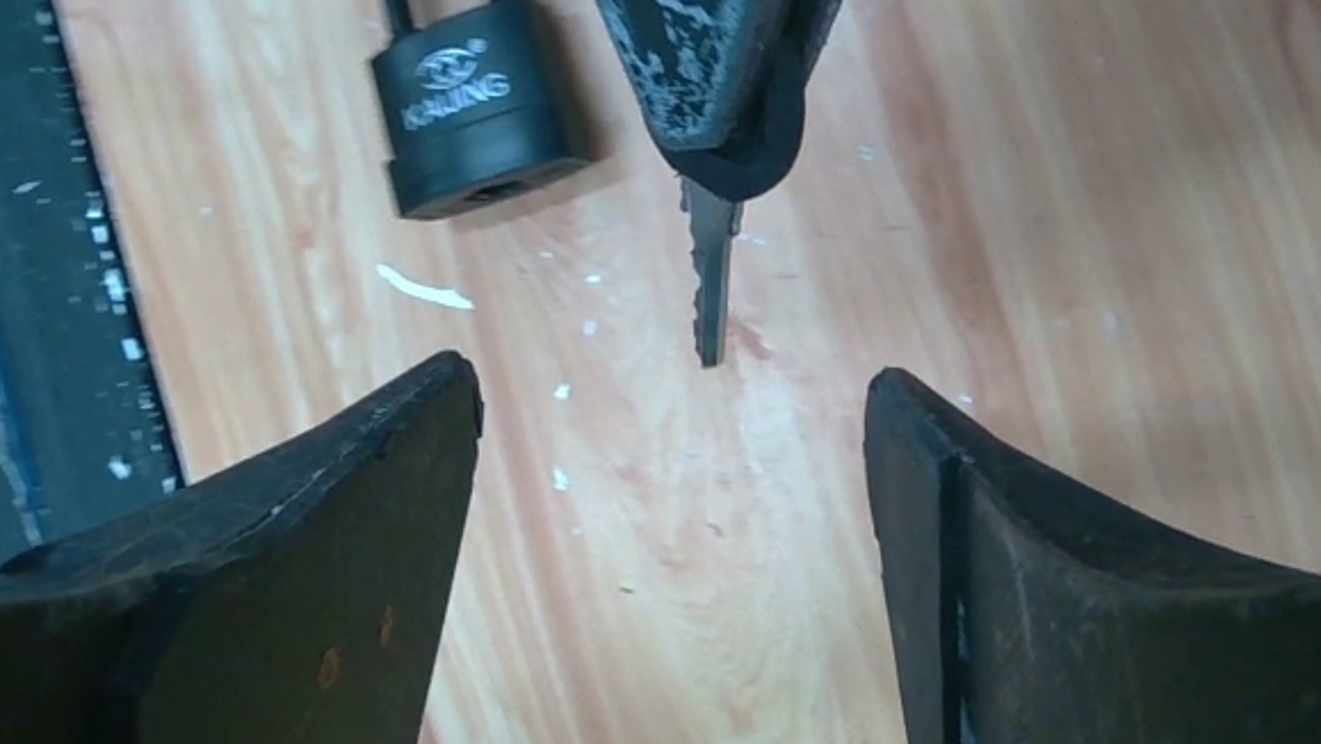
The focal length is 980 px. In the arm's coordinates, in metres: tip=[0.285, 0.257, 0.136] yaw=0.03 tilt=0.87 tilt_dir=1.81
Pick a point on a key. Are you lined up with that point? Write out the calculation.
Key: pixel (706, 199)
Going straight down, the gripper lands at: (801, 314)
Error right in the image ≈ 0.009 m (measured in the arm's xy plane; from this camera angle, the point appears left of the landing spot)
Error up in the image ≈ 0.028 m
Image right, in the arm's axes = (cos(yaw), sin(yaw)) = (cos(0.03), sin(0.03)) = (1.000, 0.030)
Image up, in the arm's axes = (-sin(yaw), cos(yaw)) = (-0.030, 1.000)
Move = error right · image right + error up · image up = 0.009 · (1.000, 0.030) + 0.028 · (-0.030, 1.000) = (0.008, 0.028) m
Goal = tip + move = (0.285, 0.257) + (0.008, 0.028) = (0.293, 0.285) m
Distance to move = √(0.008² + 0.028²) = 0.029 m
Lined up (within 0.02 m)? 0.029 ≥ 0.02, so no
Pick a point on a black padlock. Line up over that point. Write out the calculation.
Black padlock: pixel (484, 122)
Going straight down, the gripper lands at: (801, 314)
Error right in the image ≈ -0.080 m
Error up in the image ≈ 0.052 m
Image right, in the arm's axes = (cos(yaw), sin(yaw)) = (cos(0.03), sin(0.03)) = (1.000, 0.030)
Image up, in the arm's axes = (-sin(yaw), cos(yaw)) = (-0.030, 1.000)
Move = error right · image right + error up · image up = -0.080 · (1.000, 0.030) + 0.052 · (-0.030, 1.000) = (-0.082, 0.050) m
Goal = tip + move = (0.285, 0.257) + (-0.082, 0.050) = (0.203, 0.307) m
Distance to move = √((-0.082)² + 0.050²) = 0.096 m
Lined up before moving (within 0.02 m)? 0.096 ≥ 0.02, so no
